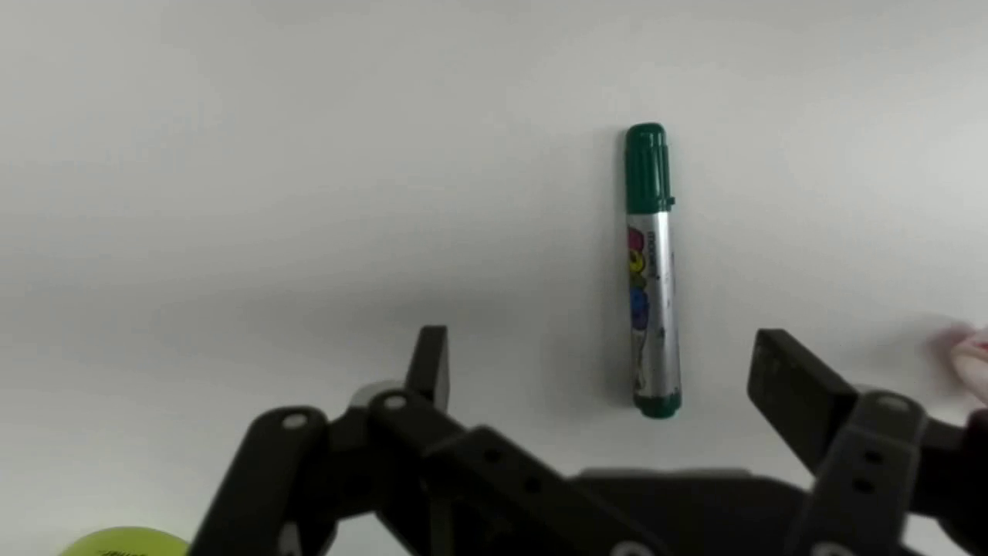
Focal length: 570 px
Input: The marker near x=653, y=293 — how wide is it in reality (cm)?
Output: roughly 1.7 centimetres
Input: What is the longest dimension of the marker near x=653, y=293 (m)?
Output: roughly 0.116 metres
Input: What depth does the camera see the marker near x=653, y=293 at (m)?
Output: roughly 0.221 metres
